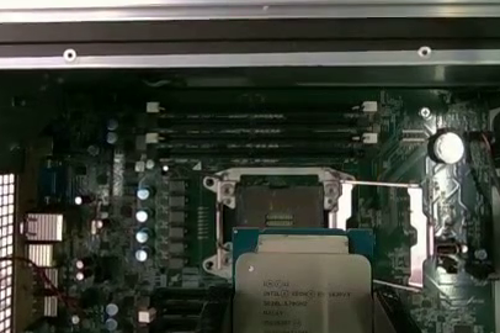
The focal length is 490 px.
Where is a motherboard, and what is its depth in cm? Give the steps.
Pixel: (152, 174)
Endpoints: (26, 218), (490, 221)
Apparent size = √((490 - 26)² + (221 - 218)²) = 464 px
Real size ≈ 30.2 cm
Distance from the camera = focal length × real size / apparent size = 490 × 30.2 / 464 = 31.9 cm
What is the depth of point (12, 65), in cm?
19.1
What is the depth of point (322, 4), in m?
0.365
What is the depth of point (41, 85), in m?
0.273
